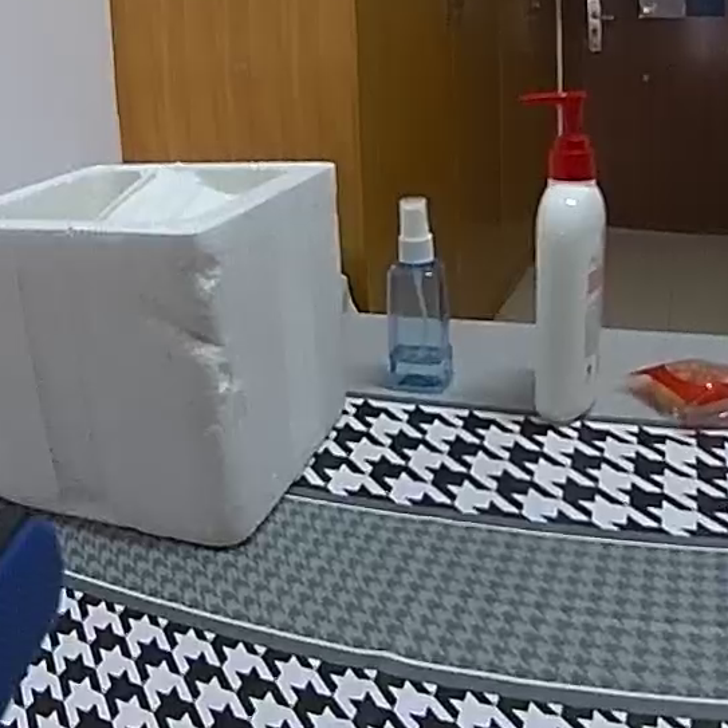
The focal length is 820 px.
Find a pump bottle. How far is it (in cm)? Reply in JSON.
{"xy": [569, 282], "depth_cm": 47.3}
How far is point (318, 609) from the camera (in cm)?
33.9
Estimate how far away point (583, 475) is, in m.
0.44
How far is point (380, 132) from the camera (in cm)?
168.4
